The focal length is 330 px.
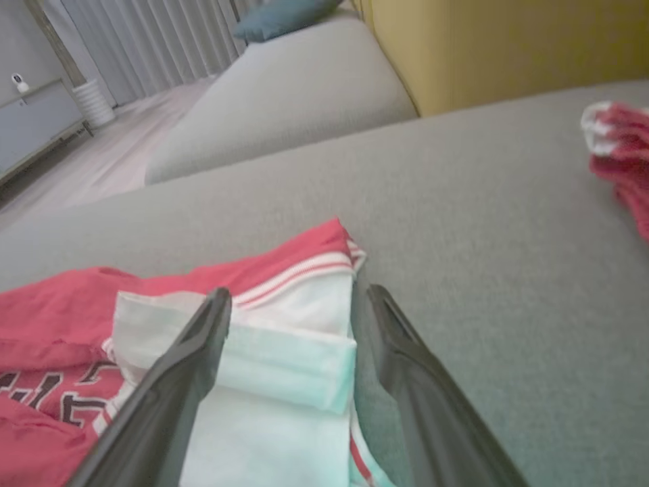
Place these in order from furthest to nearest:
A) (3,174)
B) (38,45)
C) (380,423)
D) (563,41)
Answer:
(38,45) > (3,174) > (563,41) > (380,423)

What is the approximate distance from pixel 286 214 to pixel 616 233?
223mm

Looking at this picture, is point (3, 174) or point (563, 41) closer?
point (563, 41)

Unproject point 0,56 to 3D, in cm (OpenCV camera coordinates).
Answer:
(-247.5, -144.9, 233.3)

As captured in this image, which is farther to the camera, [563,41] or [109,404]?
[563,41]

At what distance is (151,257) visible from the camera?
0.967 ft

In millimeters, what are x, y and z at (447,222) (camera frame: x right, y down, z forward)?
(84, -14, 241)

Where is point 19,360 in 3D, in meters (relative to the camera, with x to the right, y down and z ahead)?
(-0.221, 0.084, 0.211)

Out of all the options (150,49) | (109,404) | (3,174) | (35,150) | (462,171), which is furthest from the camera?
(150,49)

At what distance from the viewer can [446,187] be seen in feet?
0.897

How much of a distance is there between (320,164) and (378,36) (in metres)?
0.958

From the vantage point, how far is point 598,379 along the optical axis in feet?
0.490

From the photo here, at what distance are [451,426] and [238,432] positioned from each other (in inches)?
4.65

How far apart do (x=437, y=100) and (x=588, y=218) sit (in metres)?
0.394

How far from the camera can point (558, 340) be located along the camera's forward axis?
0.543 ft

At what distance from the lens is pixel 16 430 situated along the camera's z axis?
0.167m

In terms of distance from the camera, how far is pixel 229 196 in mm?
352

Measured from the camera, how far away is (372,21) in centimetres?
133.9

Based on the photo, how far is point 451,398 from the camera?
0.068 m

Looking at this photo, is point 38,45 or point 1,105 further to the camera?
point 38,45

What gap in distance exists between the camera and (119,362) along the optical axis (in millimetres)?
161

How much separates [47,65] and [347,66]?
335.9cm

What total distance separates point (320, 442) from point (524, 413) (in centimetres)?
9.0
